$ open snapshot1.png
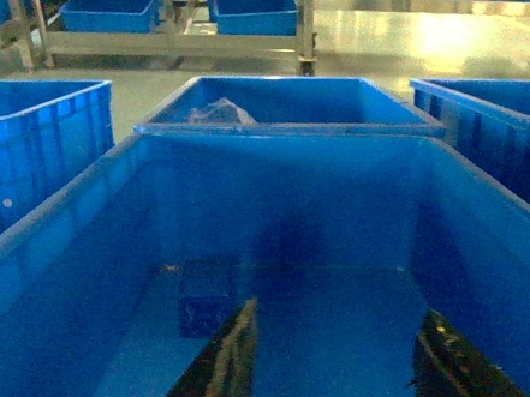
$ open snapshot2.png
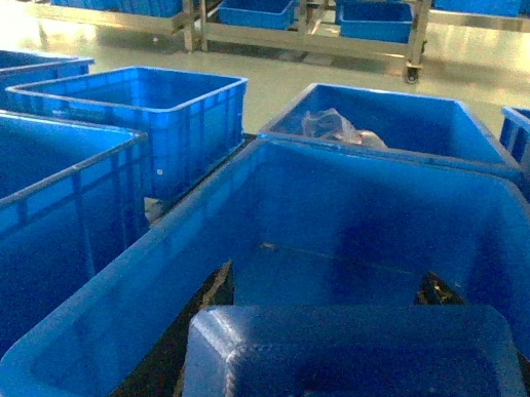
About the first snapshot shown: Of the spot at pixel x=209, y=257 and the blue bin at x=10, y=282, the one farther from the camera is the spot at pixel x=209, y=257.
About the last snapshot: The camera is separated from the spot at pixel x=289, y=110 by seven hundred one millimetres.
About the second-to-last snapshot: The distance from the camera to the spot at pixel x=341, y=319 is four hundred sixty-two millimetres.
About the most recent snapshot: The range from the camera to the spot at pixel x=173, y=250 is three hundred thirty-six millimetres.
